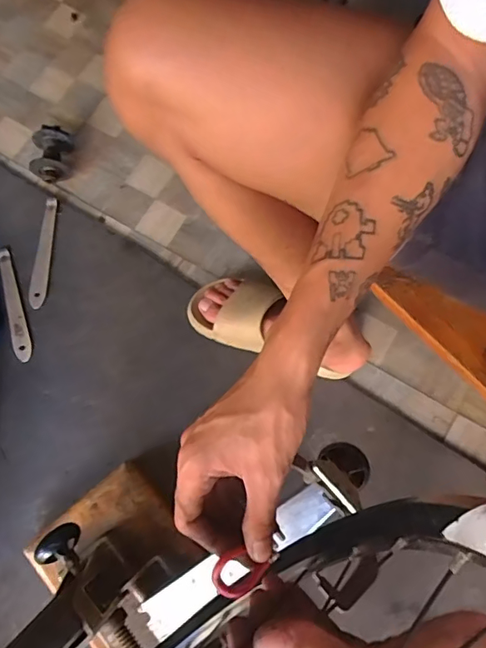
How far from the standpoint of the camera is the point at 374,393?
0.746 metres

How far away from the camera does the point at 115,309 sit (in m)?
0.749

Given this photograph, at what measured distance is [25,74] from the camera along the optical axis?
0.905 meters

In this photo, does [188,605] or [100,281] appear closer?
[188,605]

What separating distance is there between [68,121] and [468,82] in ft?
2.482

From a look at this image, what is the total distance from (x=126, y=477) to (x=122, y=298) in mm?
279

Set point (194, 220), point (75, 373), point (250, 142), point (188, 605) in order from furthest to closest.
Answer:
point (194, 220) > point (75, 373) > point (188, 605) > point (250, 142)

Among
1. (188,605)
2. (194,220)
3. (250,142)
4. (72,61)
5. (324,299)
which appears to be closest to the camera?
(324,299)

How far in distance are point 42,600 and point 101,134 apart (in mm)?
775

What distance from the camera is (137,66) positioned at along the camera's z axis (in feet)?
1.164

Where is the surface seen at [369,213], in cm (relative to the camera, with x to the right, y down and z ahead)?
(8.7, -7.6, 33.0)

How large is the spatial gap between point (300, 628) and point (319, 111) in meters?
0.343

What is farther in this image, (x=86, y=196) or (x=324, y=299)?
(x=86, y=196)

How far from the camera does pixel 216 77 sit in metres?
0.344

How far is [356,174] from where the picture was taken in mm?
337

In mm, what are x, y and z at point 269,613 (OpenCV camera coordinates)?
(16, 179, 289)

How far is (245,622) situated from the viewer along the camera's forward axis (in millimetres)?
279

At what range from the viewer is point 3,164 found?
846 mm

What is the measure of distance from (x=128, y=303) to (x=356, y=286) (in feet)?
1.630

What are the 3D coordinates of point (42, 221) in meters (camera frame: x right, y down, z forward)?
(-0.350, -0.179, 0.810)

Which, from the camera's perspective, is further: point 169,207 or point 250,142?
point 169,207

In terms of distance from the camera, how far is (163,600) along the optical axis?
53.7cm

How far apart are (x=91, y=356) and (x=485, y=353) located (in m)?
0.549
